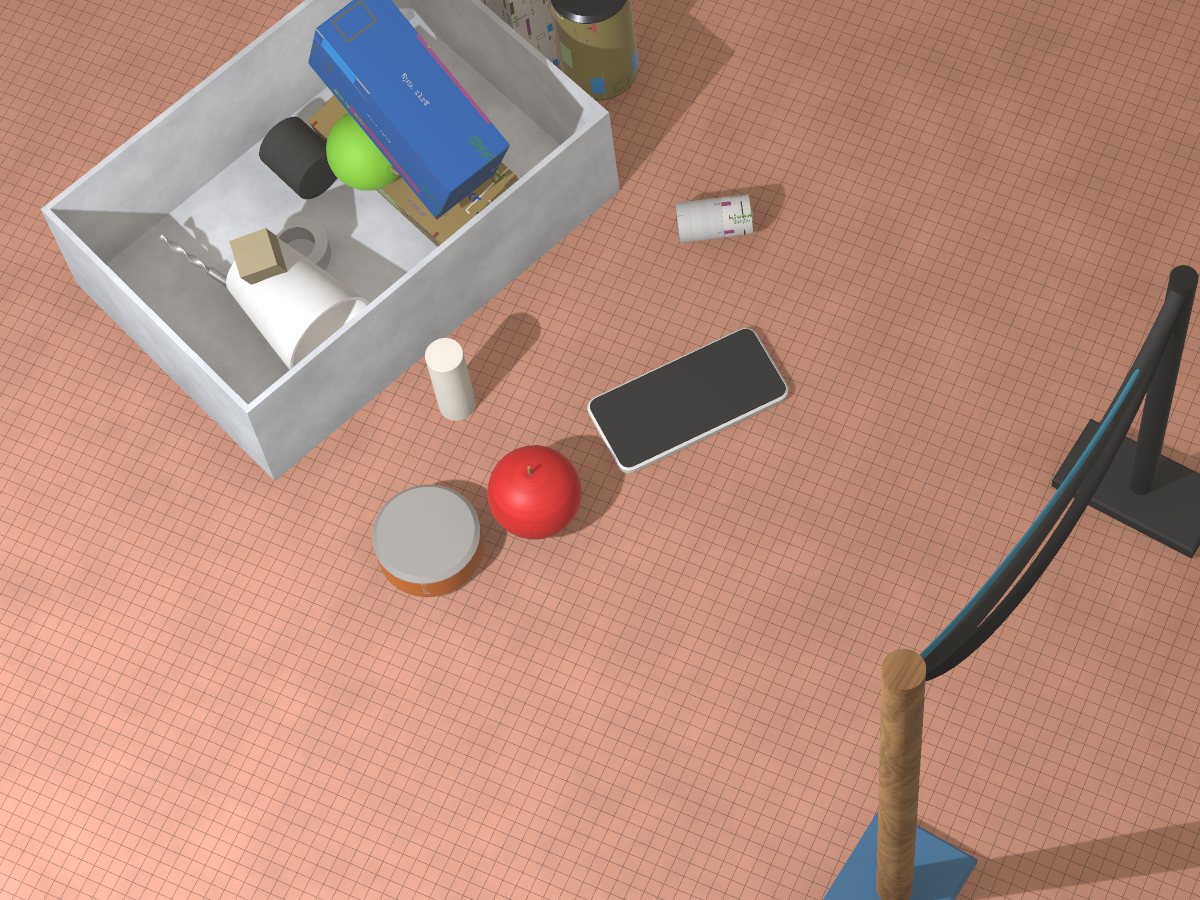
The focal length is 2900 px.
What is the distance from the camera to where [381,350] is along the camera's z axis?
2.307 m

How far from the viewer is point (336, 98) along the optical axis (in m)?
2.428

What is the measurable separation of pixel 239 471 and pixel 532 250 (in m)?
0.300

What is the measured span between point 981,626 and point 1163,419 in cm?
29.6

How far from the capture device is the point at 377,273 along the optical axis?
2.401m

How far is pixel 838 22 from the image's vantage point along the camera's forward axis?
2479 mm

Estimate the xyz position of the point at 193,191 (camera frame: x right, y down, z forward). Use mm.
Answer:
(-343, -218, 2447)

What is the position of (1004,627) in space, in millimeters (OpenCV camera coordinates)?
(310, 136, 2221)

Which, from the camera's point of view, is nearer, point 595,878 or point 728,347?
point 595,878

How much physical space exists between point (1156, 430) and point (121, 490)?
2.690 ft

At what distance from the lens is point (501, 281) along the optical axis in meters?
2.377

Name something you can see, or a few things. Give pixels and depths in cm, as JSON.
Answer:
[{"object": "can", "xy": [428, 540], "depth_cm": 225.3}, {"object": "phone", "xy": [687, 400], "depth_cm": 232.0}]

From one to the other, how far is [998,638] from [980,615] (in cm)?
35.9

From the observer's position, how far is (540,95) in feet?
7.865

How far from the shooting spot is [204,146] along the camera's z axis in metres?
2.413

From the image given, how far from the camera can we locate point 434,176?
2241 mm

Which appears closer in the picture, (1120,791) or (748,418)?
(1120,791)
